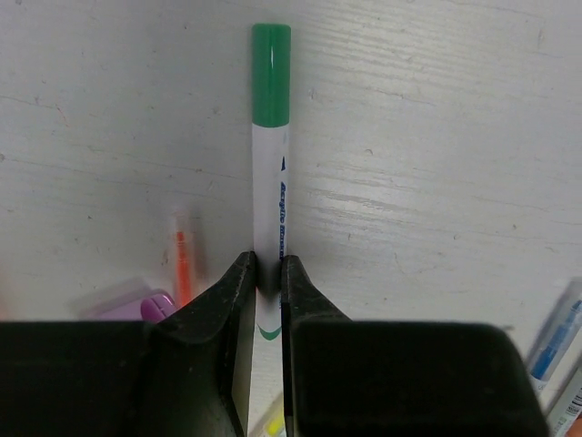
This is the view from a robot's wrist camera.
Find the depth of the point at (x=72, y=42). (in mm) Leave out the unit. 113
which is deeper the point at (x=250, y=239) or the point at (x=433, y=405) point at (x=250, y=239)
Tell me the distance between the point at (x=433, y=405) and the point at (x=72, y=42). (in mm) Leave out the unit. 137
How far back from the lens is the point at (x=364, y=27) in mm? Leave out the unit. 114
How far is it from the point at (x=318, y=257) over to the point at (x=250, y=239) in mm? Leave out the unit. 30
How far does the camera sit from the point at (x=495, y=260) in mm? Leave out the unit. 154
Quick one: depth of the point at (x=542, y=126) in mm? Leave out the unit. 129
